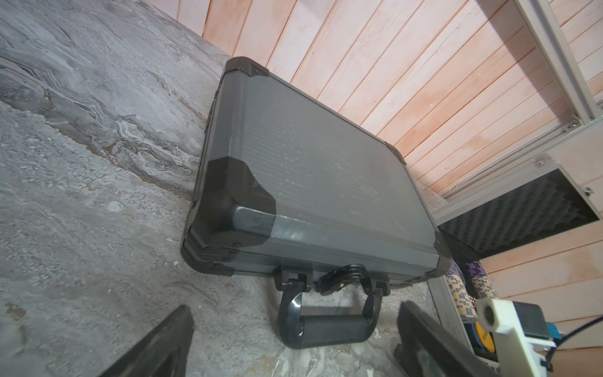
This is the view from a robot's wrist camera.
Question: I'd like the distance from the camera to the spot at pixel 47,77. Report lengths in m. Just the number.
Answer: 0.212

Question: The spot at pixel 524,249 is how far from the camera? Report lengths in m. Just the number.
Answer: 0.586

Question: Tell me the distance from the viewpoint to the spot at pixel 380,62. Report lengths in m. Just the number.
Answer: 0.473

